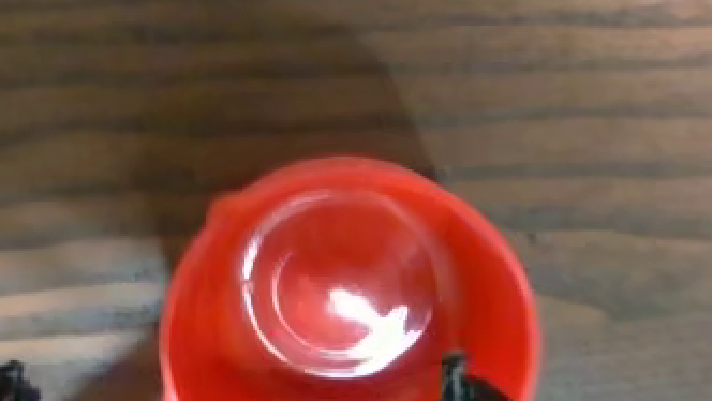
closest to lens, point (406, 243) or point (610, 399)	Point (406, 243)
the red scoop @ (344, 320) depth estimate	149 millimetres
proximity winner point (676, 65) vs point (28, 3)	Point (28, 3)
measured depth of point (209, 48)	142 millimetres
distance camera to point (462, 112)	154 millimetres
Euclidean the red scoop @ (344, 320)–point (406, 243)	22 millimetres
